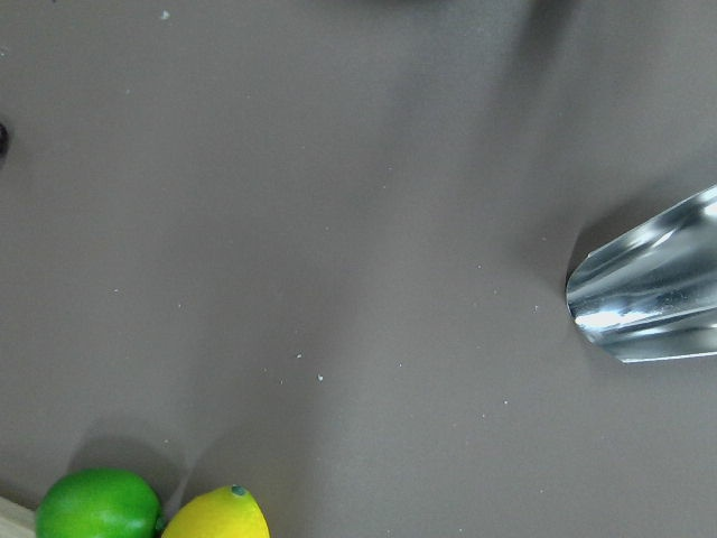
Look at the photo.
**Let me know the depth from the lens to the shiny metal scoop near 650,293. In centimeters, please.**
In this image, the depth of the shiny metal scoop near 650,293 is roughly 31.1 centimeters.

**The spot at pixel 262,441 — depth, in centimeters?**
In camera coordinates, the spot at pixel 262,441 has a depth of 33.2 centimeters.

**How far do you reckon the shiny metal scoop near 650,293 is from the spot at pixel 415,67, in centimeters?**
The distance separating the shiny metal scoop near 650,293 and the spot at pixel 415,67 is roughly 19.7 centimeters.

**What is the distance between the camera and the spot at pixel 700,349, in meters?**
The distance between the lens and the spot at pixel 700,349 is 0.308 meters.

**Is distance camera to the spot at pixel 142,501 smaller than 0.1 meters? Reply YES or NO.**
NO

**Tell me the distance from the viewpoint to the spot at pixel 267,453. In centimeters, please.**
From the viewpoint of this photo, the spot at pixel 267,453 is 33.2 centimeters away.

